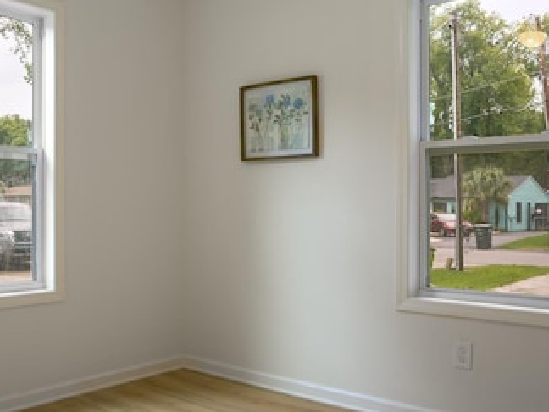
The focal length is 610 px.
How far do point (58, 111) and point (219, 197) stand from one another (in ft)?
3.68

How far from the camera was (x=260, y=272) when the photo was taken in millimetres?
3805

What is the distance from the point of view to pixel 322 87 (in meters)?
3.52

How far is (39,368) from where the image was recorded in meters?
3.42

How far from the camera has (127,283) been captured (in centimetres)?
388

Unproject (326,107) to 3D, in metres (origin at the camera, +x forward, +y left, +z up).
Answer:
(3.50, -0.29, 0.55)

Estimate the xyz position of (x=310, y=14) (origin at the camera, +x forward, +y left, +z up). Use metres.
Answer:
(3.58, -0.21, 1.10)

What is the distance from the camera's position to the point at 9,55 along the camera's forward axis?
3.45 metres

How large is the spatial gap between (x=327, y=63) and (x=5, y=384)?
8.18 ft

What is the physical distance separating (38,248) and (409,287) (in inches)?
83.2

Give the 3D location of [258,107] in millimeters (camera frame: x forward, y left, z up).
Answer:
(3815, 100, 602)

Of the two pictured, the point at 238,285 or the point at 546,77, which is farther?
the point at 238,285

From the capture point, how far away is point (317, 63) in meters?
3.54

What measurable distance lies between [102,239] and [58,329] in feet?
1.94

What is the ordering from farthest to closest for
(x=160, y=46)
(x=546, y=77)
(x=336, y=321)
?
(x=160, y=46) > (x=336, y=321) > (x=546, y=77)

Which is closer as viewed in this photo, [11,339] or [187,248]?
[11,339]

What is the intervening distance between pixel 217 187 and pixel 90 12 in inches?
51.3

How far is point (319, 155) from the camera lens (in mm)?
3527

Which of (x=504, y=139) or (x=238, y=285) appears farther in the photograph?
(x=238, y=285)

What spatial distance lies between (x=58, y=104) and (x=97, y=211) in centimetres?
66

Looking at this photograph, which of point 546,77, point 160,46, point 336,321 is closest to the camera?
point 546,77

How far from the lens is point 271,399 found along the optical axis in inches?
138

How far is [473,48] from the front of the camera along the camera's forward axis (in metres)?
3.14
